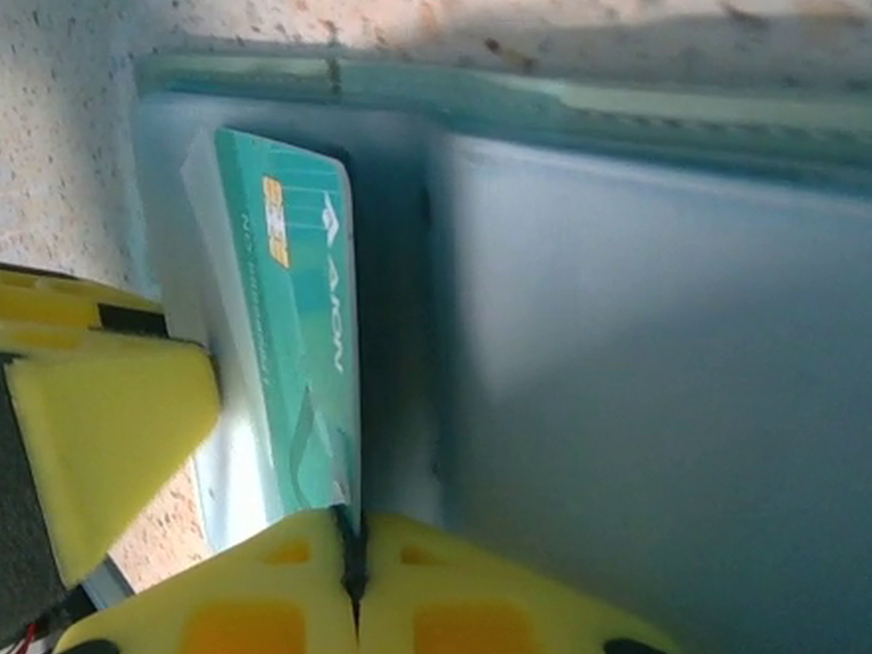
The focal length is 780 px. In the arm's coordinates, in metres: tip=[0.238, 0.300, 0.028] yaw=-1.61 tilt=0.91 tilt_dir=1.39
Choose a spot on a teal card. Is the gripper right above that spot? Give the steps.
Teal card: at (308, 308)
Spot straight below the gripper: (451, 505)
Gap right in the picture ~ -0.022 m
Gap up in the picture ~ 0.023 m
Picture right, in the arm's axes = (cos(yaw), sin(yaw)) = (cos(-1.61), sin(-1.61)) = (-0.039, -0.999)
Picture up, in the arm's axes = (-sin(yaw), cos(yaw)) = (0.999, -0.039)
Move = gap right * picture right + gap up * picture up = -0.022 * (-0.039, -0.999) + 0.023 * (0.999, -0.039) = (0.024, 0.021) m
Target = tip + move = (0.238, 0.300) + (0.024, 0.021) = (0.262, 0.321) m
Length of the move = sqrt(0.024**2 + 0.021**2) = 0.032 m
Lined up (within 0.02 m)? 0.032 >= 0.02, so no
